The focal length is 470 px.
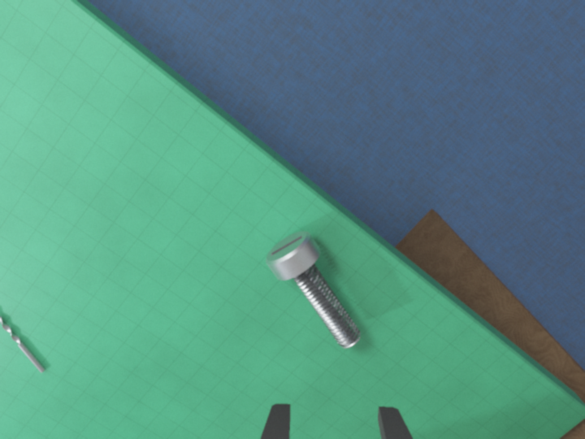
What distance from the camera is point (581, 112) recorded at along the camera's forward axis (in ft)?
3.404

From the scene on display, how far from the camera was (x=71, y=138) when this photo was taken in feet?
1.092

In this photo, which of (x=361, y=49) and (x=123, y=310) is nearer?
(x=123, y=310)

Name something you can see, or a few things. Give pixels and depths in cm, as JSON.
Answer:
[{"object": "bolt", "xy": [300, 267], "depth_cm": 32.7}]

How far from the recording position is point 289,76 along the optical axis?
1.005m

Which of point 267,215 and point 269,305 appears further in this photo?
point 269,305

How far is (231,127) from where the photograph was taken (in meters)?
0.332

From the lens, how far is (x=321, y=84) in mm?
1011

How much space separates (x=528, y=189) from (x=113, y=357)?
1.003m

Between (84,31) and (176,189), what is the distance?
119 mm

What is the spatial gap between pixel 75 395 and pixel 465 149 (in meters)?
0.923

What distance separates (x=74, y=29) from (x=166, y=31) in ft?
2.368

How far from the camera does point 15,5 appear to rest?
0.304 m

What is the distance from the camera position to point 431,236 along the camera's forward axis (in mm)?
1025

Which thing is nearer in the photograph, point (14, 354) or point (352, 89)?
point (14, 354)

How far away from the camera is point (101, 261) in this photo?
364 mm

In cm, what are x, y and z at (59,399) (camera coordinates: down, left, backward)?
(15.4, 20.0, -40.7)

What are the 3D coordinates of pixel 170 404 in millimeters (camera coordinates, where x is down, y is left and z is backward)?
(160, 106, -410)
